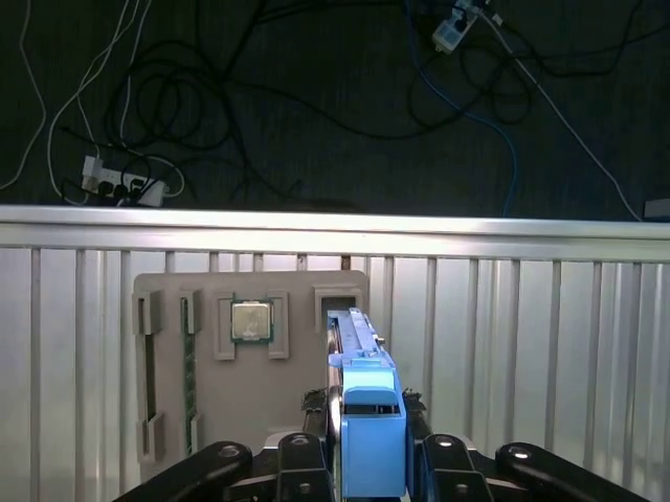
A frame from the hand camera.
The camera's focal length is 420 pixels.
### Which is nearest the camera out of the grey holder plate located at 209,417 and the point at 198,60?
grey holder plate located at 209,417

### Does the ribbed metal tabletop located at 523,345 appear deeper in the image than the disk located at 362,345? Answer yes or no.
yes

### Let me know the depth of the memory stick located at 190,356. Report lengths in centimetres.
35.3

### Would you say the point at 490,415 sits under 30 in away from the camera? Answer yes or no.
yes

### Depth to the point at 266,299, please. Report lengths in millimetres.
362

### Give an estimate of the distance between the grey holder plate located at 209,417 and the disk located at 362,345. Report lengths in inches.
10.1

